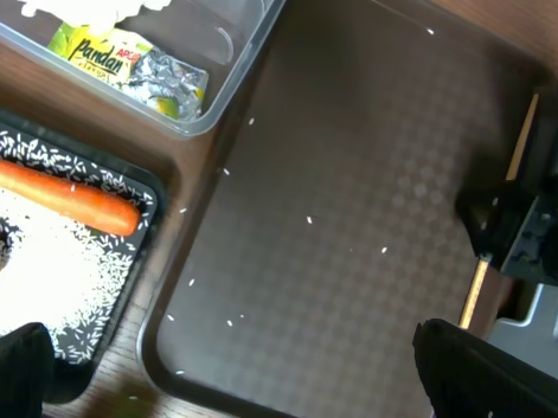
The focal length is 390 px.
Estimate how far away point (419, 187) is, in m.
0.360
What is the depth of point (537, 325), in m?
0.347
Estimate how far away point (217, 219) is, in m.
0.336
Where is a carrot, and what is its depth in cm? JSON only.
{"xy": [94, 206], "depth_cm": 29.8}
